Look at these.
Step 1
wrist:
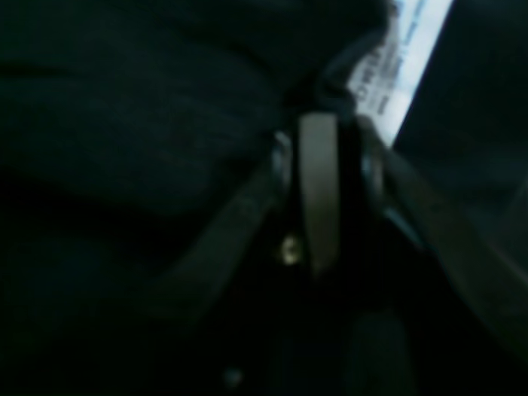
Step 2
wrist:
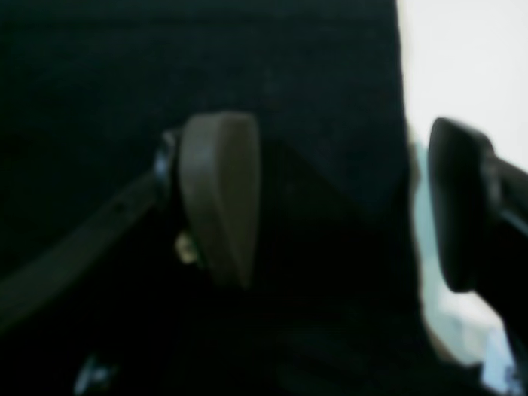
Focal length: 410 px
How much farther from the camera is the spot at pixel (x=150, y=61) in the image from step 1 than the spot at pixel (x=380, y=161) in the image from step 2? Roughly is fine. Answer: 2 centimetres
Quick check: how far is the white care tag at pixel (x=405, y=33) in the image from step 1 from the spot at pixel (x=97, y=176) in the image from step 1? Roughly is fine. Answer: ~10 centimetres
